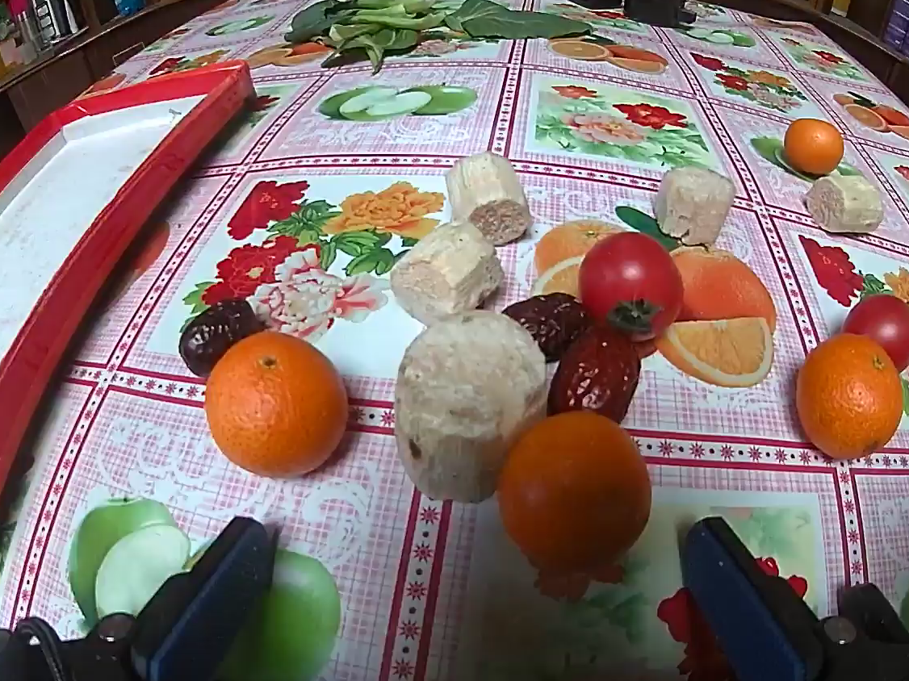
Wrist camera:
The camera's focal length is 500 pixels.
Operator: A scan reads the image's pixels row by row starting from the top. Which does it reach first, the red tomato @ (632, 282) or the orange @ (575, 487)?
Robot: the red tomato
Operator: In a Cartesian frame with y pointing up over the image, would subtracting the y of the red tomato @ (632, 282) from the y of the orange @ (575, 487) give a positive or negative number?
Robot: negative
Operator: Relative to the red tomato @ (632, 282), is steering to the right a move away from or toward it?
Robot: toward
